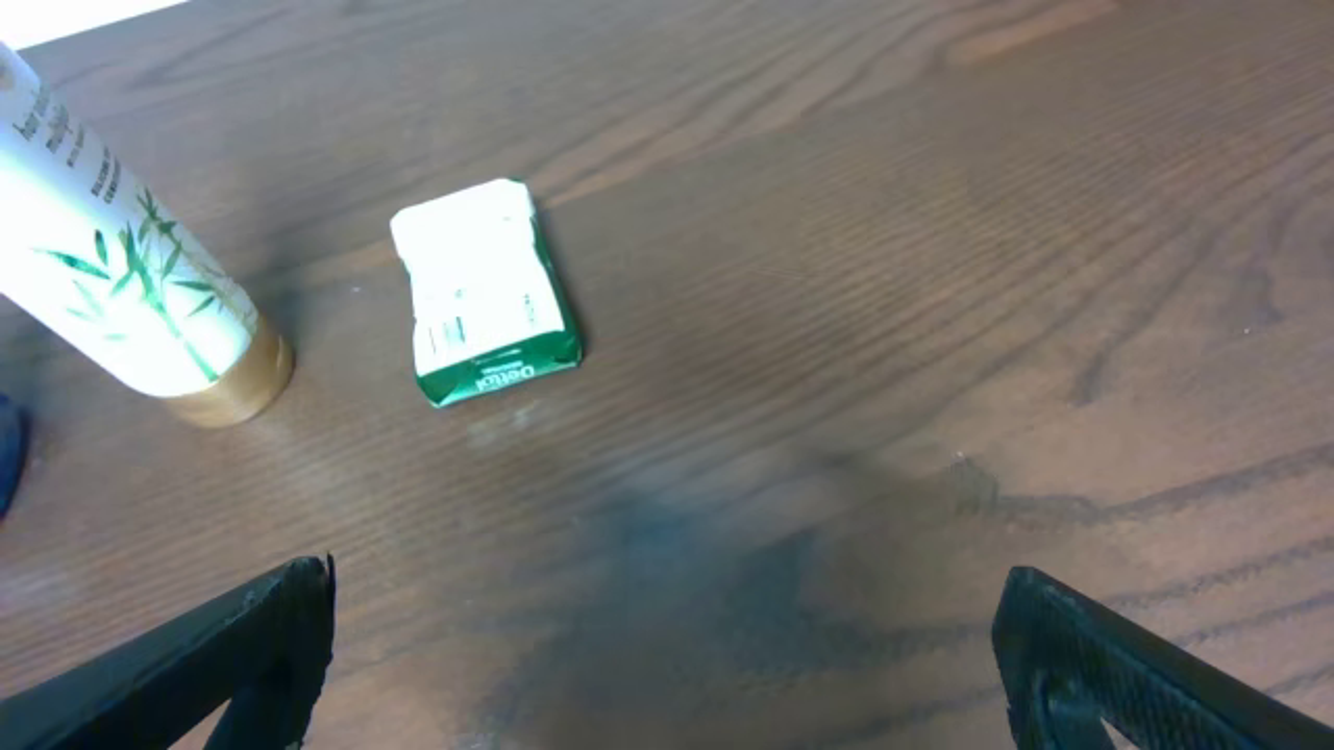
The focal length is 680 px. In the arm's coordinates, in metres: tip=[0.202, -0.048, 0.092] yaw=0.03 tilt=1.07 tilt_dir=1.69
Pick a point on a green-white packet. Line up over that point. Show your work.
Green-white packet: pixel (492, 334)
Where the gripper would land: (718, 736)
Gap right in the picture ≈ -0.071 m
Gap up in the picture ≈ 0.120 m
Picture right, in the arm's axes = (cos(yaw), sin(yaw)) = (cos(0.03), sin(0.03)) = (1.000, 0.030)
Picture up, in the arm's axes = (-sin(yaw), cos(yaw)) = (-0.030, 1.000)
Move = gap right × picture right + gap up × picture up = -0.071 × (1.000, 0.030) + 0.120 × (-0.030, 1.000) = (-0.075, 0.118) m
Target = tip + move = (0.202, -0.048) + (-0.075, 0.118) = (0.127, 0.070) m
Distance to move = √((-0.075)² + 0.118²) = 0.140 m
Lined up before moving (within 0.02 m)? 0.140 ≥ 0.02, so no
